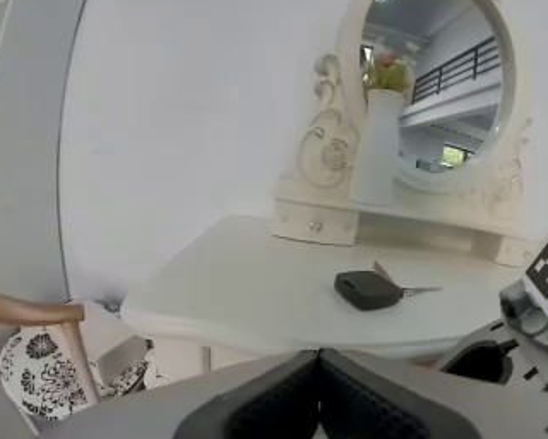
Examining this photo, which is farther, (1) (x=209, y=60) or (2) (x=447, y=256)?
(1) (x=209, y=60)

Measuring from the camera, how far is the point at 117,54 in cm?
61.1

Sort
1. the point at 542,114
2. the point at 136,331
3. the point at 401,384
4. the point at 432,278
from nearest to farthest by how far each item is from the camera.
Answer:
the point at 401,384 → the point at 136,331 → the point at 432,278 → the point at 542,114

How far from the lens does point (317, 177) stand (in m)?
0.59

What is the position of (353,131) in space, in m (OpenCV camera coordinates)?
(0.178, -0.205, 0.556)

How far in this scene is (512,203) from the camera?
1.798 ft

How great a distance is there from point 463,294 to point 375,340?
0.22 meters

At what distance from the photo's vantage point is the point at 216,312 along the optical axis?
0.834 ft

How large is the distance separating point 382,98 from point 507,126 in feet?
1.38

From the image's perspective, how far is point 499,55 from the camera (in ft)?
1.63

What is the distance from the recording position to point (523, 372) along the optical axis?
9.8cm

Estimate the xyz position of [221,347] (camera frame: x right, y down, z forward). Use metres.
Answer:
(-0.053, 0.121, 0.233)

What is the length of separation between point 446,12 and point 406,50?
32.4 cm

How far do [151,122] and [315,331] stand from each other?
2.135 ft

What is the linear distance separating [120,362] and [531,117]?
124.8 centimetres

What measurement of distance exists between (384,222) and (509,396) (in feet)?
1.97

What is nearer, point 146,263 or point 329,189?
point 329,189

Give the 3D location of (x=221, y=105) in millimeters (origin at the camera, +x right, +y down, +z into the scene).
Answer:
(-132, -277, 608)

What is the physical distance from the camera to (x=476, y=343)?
15.5 centimetres

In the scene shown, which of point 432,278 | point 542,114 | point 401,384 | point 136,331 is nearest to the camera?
point 401,384

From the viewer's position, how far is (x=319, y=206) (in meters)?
0.49

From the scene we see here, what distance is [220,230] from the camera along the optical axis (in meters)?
0.53

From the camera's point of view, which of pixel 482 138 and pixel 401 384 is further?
pixel 482 138
